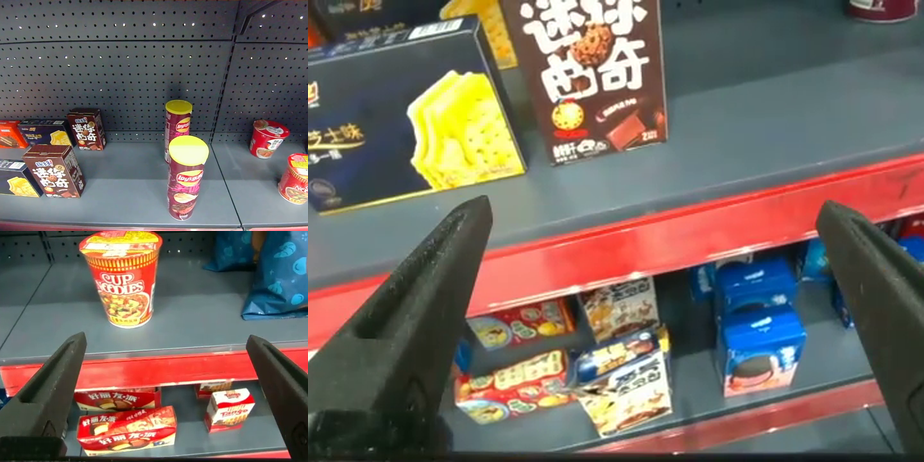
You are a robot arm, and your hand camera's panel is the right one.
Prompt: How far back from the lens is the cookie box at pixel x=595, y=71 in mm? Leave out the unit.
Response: 271

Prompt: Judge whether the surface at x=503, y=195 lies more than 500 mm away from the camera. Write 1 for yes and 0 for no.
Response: 0

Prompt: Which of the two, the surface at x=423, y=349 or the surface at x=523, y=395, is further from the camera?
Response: surface at x=523, y=395

